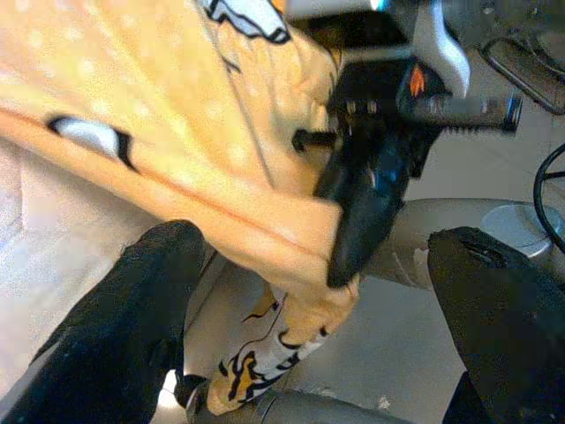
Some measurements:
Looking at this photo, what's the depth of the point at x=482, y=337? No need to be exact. 75 millimetres
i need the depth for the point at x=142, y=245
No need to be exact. 81 millimetres
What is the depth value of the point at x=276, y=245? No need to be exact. 149 millimetres
